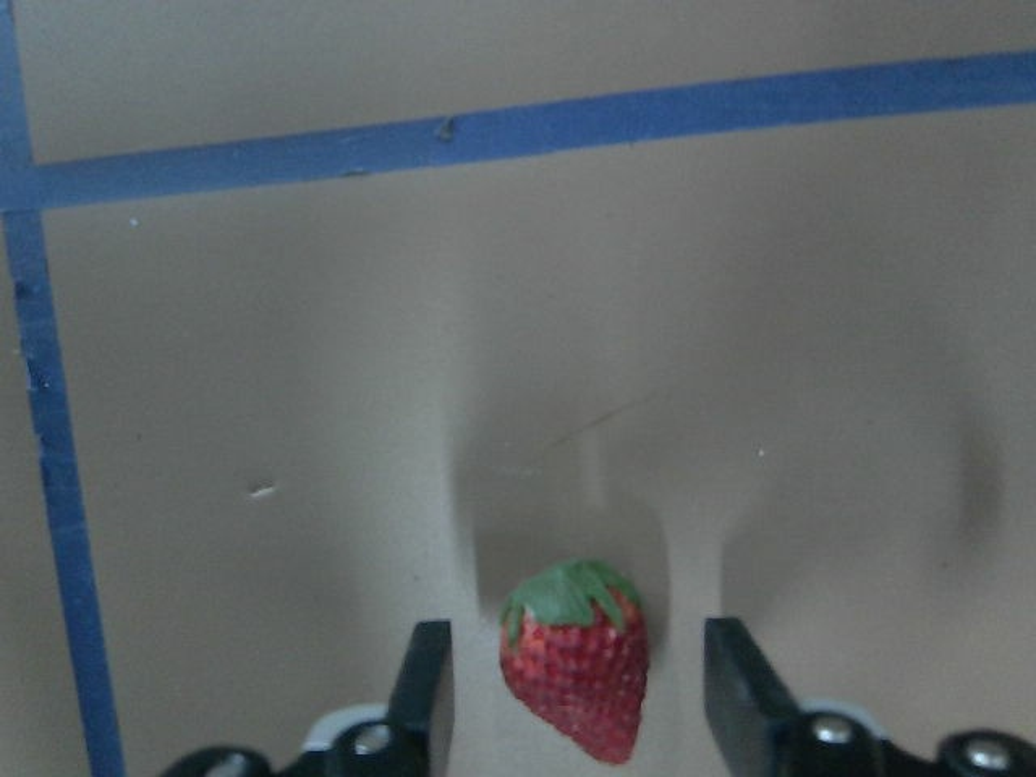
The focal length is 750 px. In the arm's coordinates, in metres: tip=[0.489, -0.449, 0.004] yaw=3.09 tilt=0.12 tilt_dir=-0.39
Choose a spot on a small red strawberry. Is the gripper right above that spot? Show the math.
Small red strawberry: at (575, 680)
Spot straight below the gripper: (577, 661)
Error right in the image ~ 0.001 m
Error up in the image ~ 0.004 m
Image right, in the arm's axes = (cos(yaw), sin(yaw)) = (cos(3.09), sin(3.09)) = (-0.999, 0.052)
Image up, in the arm's axes = (-sin(yaw), cos(yaw)) = (-0.052, -0.999)
Move = error right * image right + error up * image up = 0.001 * (-0.999, 0.052) + 0.004 * (-0.052, -0.999) = (-0.001, -0.004) m
New position = tip + move = (0.489, -0.449) + (-0.001, -0.004) = (0.488, -0.453) m
Length of the move = sqrt((-0.001)**2 + (-0.004)**2) = 0.004 m
Lined up (within 0.02 m)? 0.004 < 0.02, so yes
